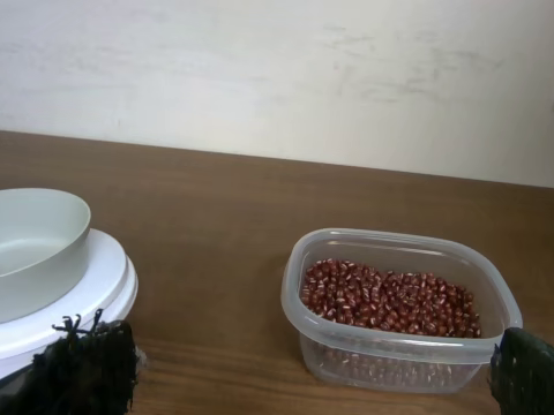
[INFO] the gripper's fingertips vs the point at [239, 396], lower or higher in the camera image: higher
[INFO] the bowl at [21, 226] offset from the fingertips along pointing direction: 20 cm
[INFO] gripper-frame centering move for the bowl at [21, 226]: 25 cm to the left, then 7 cm down
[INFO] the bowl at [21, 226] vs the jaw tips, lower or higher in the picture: higher
